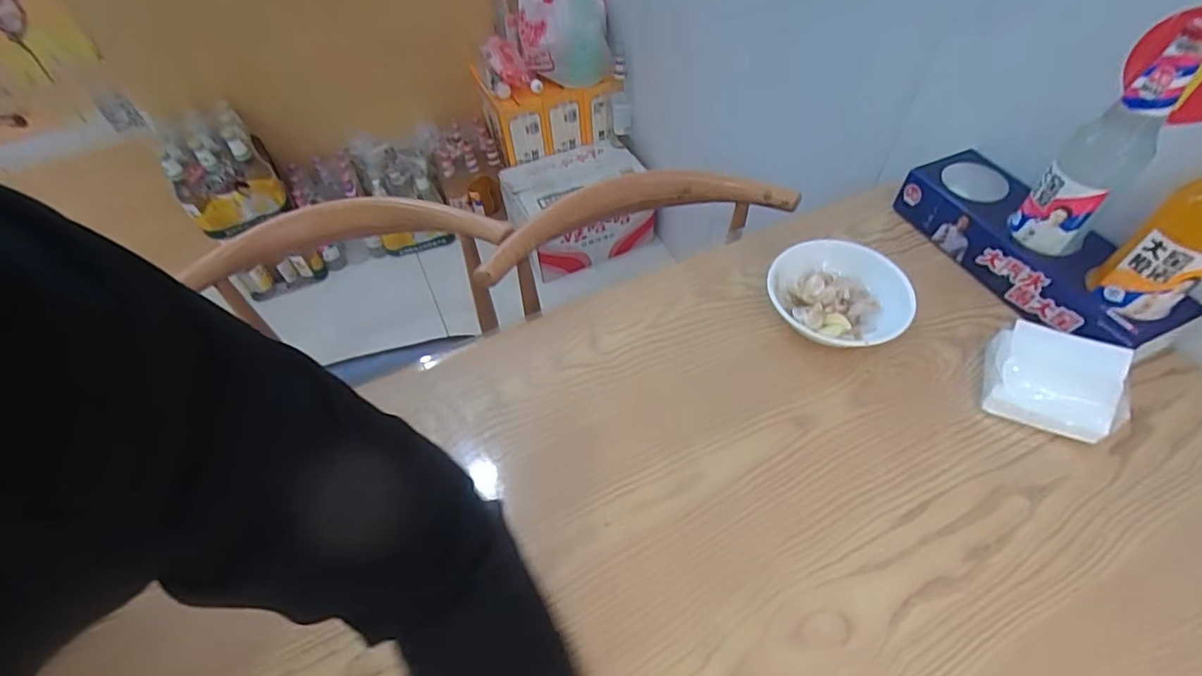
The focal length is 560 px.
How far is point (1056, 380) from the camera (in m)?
0.509
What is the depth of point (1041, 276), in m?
0.599
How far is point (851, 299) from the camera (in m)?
0.594
